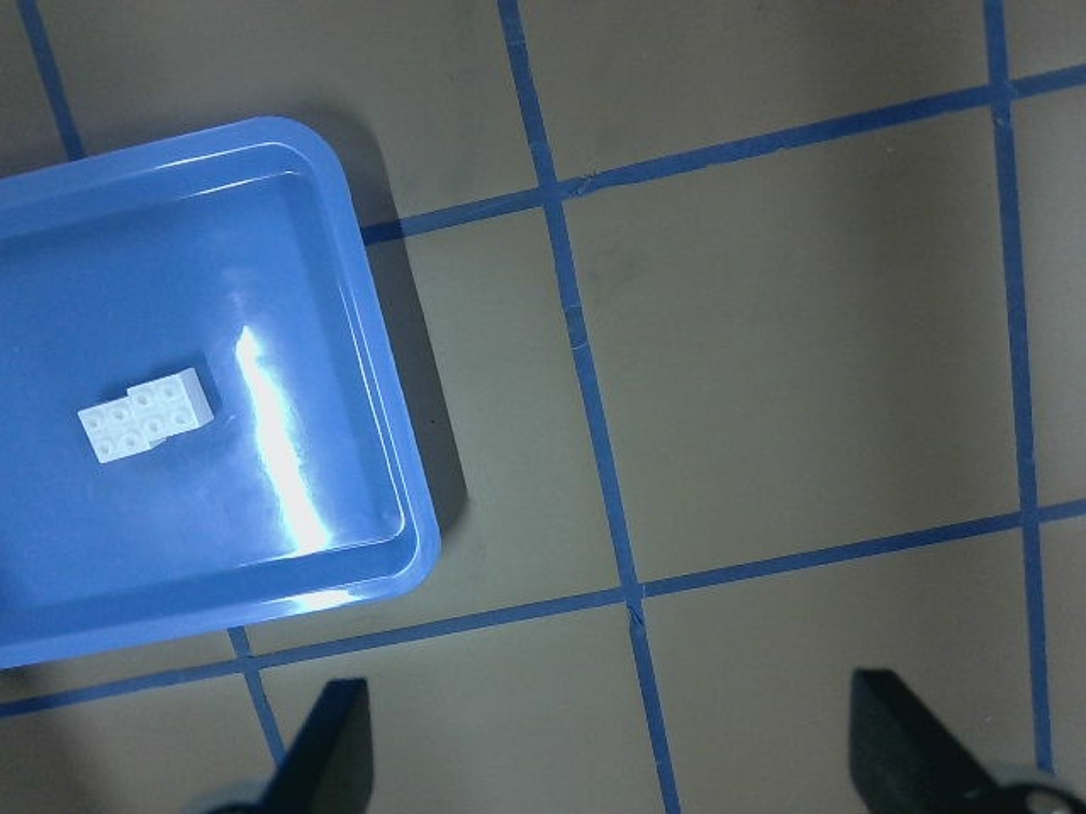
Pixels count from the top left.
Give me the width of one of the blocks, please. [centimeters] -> 3.3 cm
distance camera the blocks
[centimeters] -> 43.8 cm
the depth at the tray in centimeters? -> 43.4 cm
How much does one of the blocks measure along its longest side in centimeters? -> 6.8 cm
